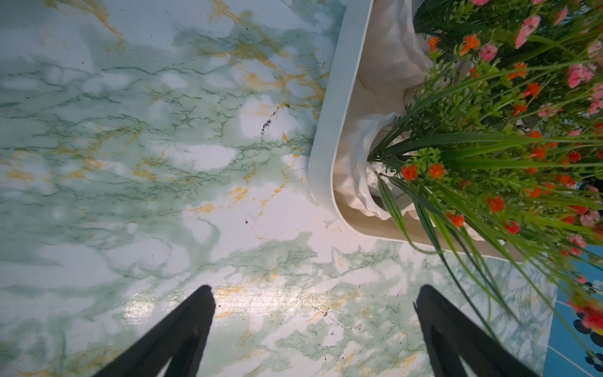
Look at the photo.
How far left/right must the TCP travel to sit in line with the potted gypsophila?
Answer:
right: 5 inches
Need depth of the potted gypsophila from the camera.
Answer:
5 inches
